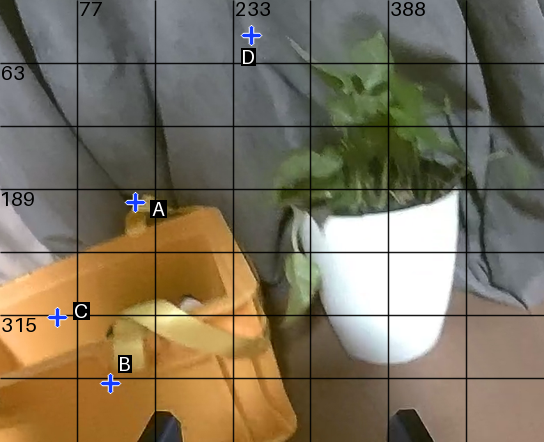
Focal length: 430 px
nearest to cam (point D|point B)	point B
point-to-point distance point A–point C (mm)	145
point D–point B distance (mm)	355
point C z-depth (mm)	390
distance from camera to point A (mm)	446
